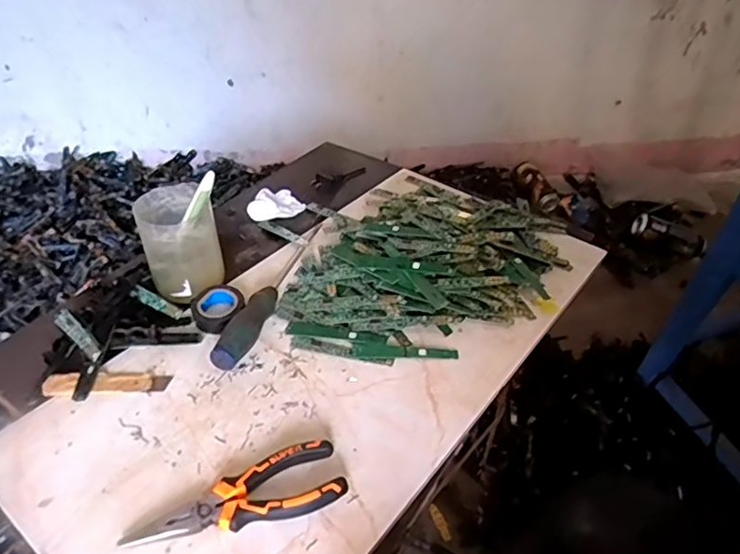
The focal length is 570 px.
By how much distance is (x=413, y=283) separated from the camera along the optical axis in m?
0.570

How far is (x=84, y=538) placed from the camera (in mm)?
395

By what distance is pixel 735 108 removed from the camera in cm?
111.7

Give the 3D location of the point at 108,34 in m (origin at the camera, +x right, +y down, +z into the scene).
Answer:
(-0.556, -0.518, 1.209)

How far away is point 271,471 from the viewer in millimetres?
426

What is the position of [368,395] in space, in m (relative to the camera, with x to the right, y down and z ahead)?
(-0.002, 0.105, 0.500)

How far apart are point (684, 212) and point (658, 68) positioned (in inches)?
11.88

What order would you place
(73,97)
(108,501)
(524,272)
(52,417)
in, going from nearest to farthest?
(108,501)
(52,417)
(524,272)
(73,97)

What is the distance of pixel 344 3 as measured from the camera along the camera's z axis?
3.847 feet

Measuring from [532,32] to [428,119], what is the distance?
0.971 feet

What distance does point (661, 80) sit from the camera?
1.151 m

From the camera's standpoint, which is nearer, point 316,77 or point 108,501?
point 108,501

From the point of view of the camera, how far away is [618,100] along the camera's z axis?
120.9 centimetres

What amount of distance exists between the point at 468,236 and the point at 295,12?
32.87 inches

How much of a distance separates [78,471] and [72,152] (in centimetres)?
114.0

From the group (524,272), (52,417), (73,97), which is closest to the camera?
(52,417)

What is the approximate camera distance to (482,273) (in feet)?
1.919

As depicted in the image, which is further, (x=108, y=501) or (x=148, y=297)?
(x=148, y=297)

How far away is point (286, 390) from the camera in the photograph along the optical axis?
50.2 cm

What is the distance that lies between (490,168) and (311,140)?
17.27 inches

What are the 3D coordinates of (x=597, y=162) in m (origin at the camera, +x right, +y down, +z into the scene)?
(0.513, -0.260, 1.284)

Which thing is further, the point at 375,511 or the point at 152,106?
the point at 152,106

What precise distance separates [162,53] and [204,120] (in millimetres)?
168
